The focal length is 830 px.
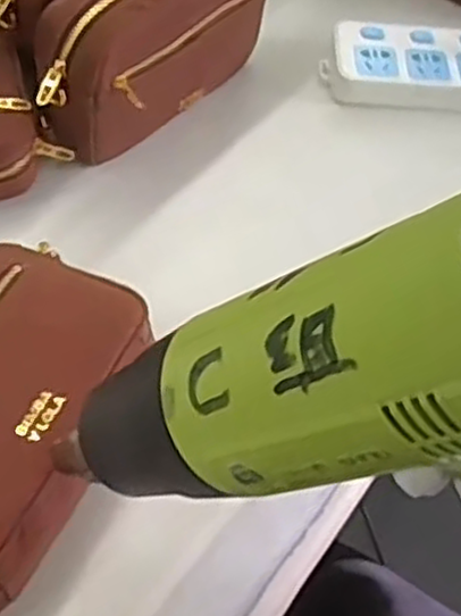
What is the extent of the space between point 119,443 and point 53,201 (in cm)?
27.9

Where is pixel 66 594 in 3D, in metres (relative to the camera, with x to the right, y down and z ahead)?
(-0.085, 0.148, 0.440)

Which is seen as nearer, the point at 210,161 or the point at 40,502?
the point at 40,502

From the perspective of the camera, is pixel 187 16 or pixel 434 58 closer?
pixel 187 16

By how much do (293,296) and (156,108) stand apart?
0.359 metres

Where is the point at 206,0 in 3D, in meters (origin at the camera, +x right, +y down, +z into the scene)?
(-0.017, -0.209, 0.551)

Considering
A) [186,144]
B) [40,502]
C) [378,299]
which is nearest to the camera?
[378,299]

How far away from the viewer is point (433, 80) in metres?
0.623

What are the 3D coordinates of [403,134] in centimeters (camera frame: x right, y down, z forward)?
(13.4, -13.4, 63.7)

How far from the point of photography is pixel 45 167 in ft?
1.933

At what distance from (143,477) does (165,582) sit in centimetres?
11.8

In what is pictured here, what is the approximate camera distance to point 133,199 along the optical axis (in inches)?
23.52

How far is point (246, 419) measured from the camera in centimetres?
26.3

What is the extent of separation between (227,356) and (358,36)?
45.4 centimetres

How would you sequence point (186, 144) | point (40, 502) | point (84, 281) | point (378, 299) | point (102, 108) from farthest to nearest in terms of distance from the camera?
point (186, 144) → point (102, 108) → point (84, 281) → point (40, 502) → point (378, 299)

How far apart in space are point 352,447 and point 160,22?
0.372m

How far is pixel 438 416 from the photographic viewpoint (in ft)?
0.717

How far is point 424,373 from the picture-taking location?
0.215 m

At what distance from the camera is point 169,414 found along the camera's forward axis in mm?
291

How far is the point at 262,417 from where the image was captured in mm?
258

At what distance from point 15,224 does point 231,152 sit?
16.8 centimetres

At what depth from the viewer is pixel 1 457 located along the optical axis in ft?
1.372

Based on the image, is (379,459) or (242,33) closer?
(379,459)
